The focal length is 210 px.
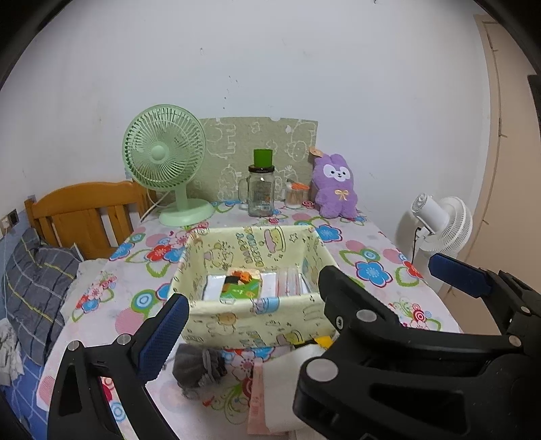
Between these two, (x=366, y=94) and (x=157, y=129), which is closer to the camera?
(x=157, y=129)

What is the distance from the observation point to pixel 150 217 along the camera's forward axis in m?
0.579

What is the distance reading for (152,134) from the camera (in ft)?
1.207

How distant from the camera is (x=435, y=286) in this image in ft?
3.685

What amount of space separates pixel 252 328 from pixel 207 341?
0.186 ft

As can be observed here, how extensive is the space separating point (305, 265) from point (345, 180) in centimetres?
37.4

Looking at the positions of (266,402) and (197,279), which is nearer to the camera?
(266,402)

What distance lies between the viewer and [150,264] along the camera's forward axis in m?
0.382

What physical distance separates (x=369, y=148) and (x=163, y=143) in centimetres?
66.3

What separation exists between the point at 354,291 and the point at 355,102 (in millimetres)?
732

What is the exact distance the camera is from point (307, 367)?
0.044 meters

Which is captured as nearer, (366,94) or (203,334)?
(203,334)

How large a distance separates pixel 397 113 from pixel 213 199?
0.772 metres

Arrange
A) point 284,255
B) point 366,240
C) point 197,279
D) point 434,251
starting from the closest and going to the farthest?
point 197,279 → point 284,255 → point 366,240 → point 434,251

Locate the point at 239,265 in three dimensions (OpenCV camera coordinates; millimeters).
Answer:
(-55, 49, 343)

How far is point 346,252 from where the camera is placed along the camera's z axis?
1.472 feet

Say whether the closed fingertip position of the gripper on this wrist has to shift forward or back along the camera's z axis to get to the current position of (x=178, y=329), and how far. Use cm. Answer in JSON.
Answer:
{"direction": "back", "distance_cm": 3.5}

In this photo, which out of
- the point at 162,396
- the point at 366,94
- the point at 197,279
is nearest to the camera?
the point at 162,396

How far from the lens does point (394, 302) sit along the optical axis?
31.0 centimetres

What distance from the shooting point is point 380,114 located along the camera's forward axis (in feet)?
1.932

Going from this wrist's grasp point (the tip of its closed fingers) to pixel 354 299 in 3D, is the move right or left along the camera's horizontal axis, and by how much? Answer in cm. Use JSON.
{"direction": "right", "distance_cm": 3.4}

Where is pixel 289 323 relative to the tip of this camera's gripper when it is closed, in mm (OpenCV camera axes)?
(18, 61, 85)

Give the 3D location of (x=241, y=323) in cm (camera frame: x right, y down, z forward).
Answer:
(-3.2, 9.2, 20.5)

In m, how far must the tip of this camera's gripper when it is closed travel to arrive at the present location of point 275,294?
0.192

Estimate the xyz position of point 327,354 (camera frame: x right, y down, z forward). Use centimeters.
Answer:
(1.6, 3.4, 5.2)

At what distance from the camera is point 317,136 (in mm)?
626

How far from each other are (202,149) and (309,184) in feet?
1.319
